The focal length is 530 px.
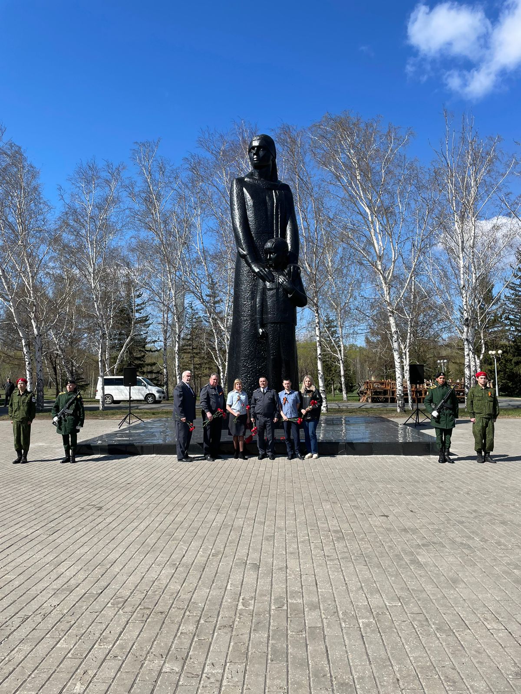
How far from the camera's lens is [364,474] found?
8.24 metres

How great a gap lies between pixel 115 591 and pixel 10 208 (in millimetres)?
23489

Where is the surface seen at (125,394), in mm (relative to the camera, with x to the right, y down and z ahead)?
(-8568, 2984, 33594)

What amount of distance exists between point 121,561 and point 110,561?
84 millimetres

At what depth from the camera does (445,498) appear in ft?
21.5

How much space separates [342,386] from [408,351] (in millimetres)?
5230

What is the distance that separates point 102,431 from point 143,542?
11440 millimetres

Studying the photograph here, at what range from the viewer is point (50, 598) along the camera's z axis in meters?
3.64

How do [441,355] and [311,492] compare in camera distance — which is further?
[441,355]

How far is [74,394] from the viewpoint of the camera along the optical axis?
394 inches

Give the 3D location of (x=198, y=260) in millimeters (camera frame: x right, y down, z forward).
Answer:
(-3306, -4620, 28141)

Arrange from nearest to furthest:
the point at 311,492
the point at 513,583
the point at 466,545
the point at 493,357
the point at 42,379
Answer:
1. the point at 513,583
2. the point at 466,545
3. the point at 311,492
4. the point at 42,379
5. the point at 493,357

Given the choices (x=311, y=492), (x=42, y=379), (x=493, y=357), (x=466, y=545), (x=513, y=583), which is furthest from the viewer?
(x=493, y=357)

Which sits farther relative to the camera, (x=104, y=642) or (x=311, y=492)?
(x=311, y=492)

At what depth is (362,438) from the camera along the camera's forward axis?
429 inches

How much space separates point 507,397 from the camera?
44250mm

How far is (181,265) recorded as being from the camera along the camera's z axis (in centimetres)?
2655

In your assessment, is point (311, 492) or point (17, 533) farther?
point (311, 492)

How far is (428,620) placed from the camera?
324 cm

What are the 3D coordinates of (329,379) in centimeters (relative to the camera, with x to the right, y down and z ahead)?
(677, 316, 5181)

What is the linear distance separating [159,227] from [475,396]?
20444mm

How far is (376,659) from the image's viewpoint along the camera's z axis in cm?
279

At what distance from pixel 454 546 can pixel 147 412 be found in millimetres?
19639
